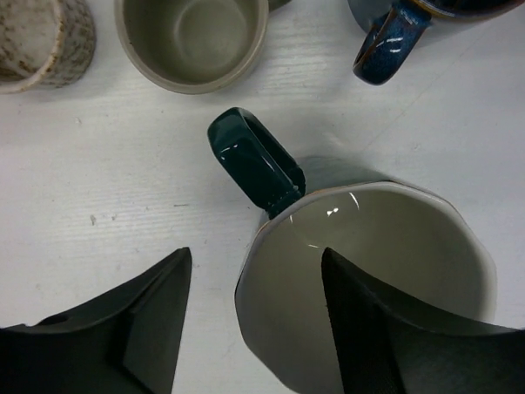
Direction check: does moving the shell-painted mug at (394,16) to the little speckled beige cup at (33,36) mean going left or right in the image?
left
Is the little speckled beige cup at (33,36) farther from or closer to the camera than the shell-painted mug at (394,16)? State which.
farther
